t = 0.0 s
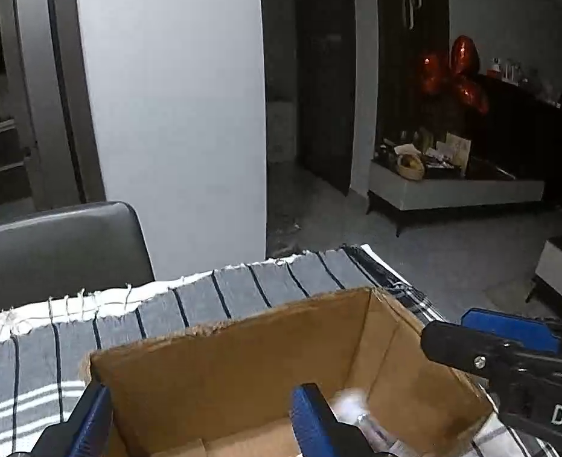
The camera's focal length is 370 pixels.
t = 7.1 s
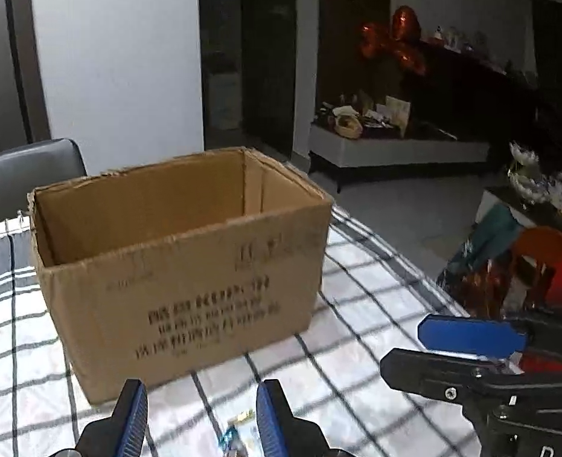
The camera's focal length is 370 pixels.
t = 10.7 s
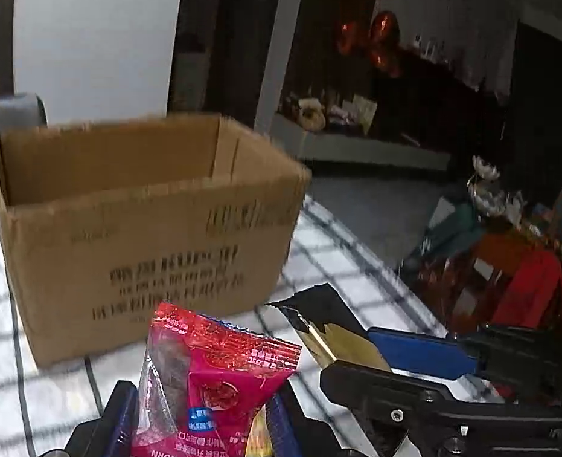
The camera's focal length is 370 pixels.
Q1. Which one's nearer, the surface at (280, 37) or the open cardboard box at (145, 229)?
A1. The open cardboard box at (145, 229).

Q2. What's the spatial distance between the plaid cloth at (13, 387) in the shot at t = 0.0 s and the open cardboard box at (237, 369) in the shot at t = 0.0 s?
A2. Around 298 millimeters.

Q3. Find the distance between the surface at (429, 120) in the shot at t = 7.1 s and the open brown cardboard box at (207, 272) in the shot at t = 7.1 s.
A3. Around 3171 millimeters.

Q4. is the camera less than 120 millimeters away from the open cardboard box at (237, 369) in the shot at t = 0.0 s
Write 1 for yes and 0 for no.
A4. 0

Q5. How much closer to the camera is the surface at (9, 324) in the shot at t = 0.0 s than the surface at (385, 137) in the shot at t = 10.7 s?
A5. 2452 millimeters.

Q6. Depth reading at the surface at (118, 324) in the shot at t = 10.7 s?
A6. Around 258 millimeters.

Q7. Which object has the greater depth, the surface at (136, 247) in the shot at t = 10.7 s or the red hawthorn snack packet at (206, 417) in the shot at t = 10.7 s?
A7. The surface at (136, 247) in the shot at t = 10.7 s.

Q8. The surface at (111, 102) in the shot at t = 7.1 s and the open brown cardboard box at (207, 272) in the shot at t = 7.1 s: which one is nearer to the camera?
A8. The open brown cardboard box at (207, 272) in the shot at t = 7.1 s.

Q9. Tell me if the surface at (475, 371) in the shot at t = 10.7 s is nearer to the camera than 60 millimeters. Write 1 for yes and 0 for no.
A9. 0

